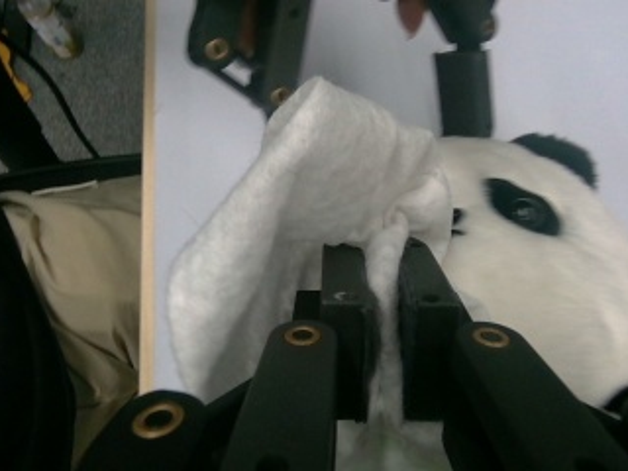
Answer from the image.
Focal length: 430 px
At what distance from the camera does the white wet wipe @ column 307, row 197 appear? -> 87 mm
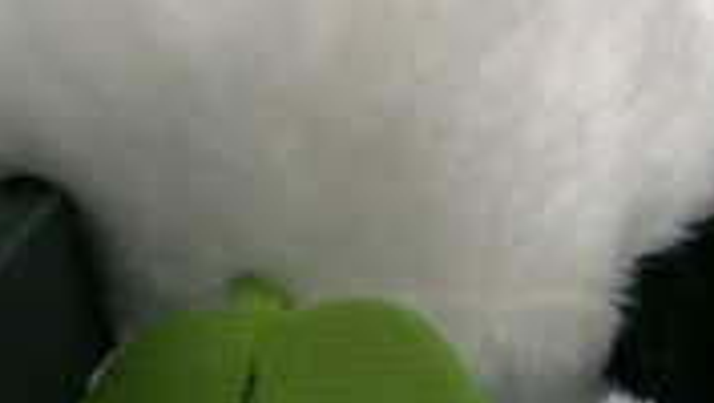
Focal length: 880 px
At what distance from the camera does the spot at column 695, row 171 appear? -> 86 mm
